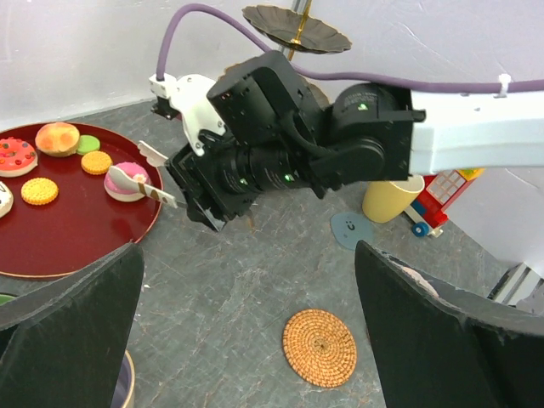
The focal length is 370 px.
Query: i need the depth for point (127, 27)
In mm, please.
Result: roughly 647 mm
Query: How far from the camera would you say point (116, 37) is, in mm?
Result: roughly 643 mm
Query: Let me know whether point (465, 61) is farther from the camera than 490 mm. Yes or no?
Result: yes
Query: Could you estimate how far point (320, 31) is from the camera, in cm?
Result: roughly 59.5 cm
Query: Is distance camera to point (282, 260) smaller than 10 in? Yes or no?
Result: no
